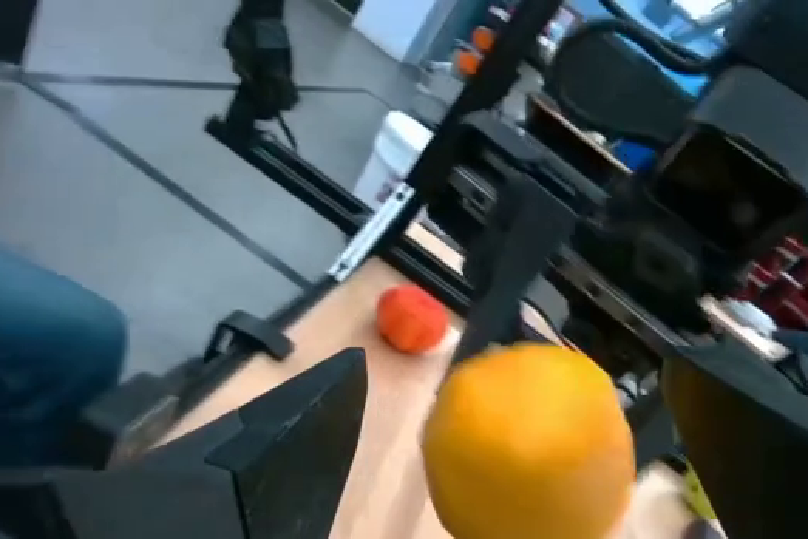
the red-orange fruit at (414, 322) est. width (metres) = 0.08
